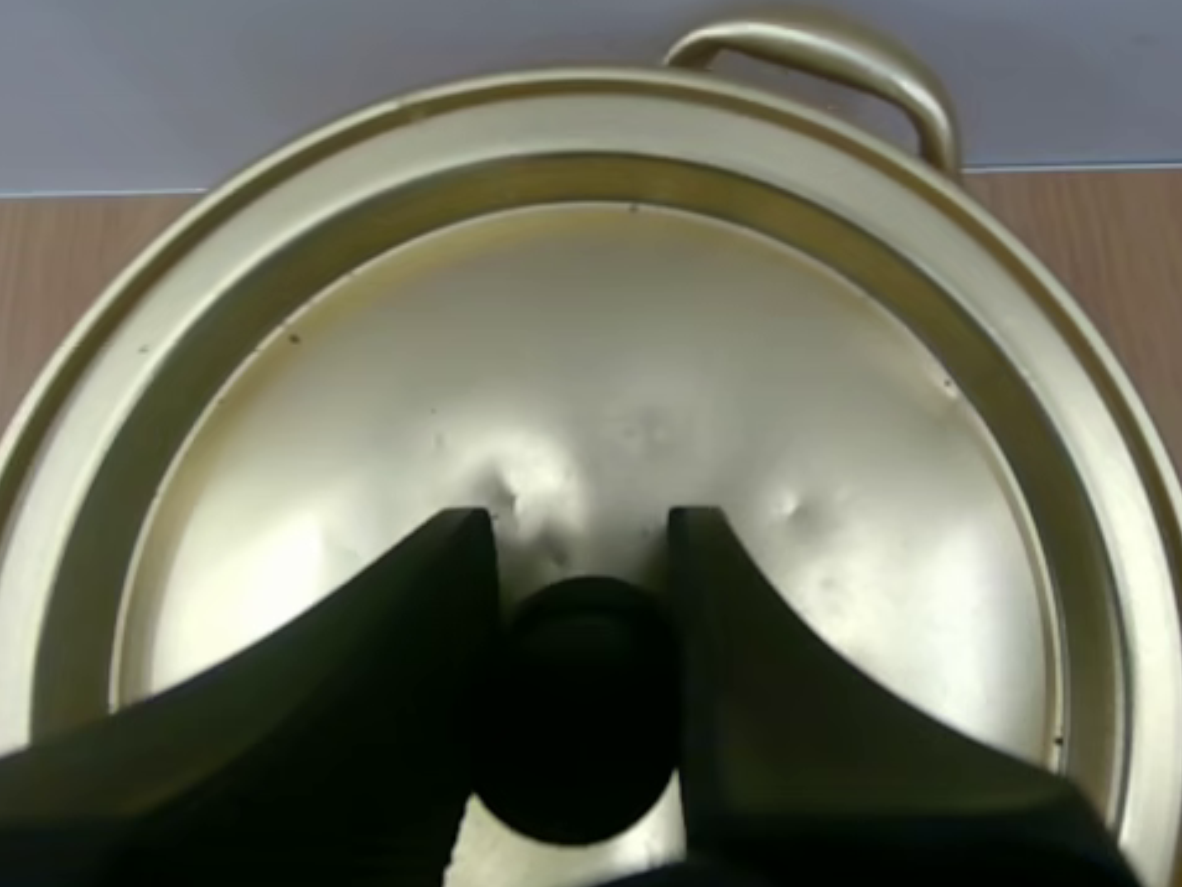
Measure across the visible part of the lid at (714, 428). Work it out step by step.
Actual span ~ 15.5 cm
Endpoints: (50, 362), (1172, 475)
Span in the image = sqrt((1172 - 50)**2 + (475 - 362)**2) = 1128 px
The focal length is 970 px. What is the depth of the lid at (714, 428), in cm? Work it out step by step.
Distance = focal length * actual span / span in the image = 970 * 15.5 / 1128 = 13.3 cm
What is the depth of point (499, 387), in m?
0.14
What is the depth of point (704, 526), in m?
0.12
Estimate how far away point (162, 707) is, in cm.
7.0
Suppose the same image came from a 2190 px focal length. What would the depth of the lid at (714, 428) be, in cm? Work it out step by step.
Distance = focal length * actual span / span in the image = 2190 * 15.5 / 1128 = 30.1 cm
